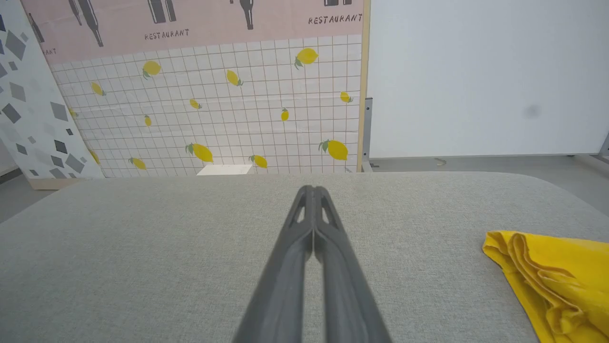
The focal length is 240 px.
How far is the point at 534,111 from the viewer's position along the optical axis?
38.56 inches

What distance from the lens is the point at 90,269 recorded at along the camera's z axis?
0.28 metres

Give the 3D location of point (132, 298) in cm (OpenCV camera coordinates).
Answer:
(-18.4, 13.7, 24.4)

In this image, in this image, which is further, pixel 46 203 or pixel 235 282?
pixel 46 203

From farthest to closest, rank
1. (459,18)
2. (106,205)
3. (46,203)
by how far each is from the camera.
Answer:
1. (459,18)
2. (46,203)
3. (106,205)

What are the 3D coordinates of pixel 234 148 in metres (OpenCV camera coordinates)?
(-0.303, -0.094, 1.014)

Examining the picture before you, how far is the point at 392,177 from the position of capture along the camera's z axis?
0.44 metres

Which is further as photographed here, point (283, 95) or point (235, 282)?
point (283, 95)

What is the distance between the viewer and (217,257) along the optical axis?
0.28 meters

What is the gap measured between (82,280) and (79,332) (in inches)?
2.92

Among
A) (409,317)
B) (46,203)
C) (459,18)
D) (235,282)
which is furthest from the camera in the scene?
(459,18)

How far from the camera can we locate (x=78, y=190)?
498mm

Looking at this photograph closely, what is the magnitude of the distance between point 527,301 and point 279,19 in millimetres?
887

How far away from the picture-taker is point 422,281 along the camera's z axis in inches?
9.49

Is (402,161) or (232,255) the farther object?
(402,161)

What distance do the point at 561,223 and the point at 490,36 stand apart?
893 millimetres

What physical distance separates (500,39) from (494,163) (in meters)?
0.55

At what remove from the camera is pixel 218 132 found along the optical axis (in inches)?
38.68

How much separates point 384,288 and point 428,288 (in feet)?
0.14

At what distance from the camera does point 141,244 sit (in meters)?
0.32

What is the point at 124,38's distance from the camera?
82.7 cm

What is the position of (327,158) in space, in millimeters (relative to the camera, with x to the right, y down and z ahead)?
(95, -50, 989)

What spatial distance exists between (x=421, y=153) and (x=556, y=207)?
80.9cm
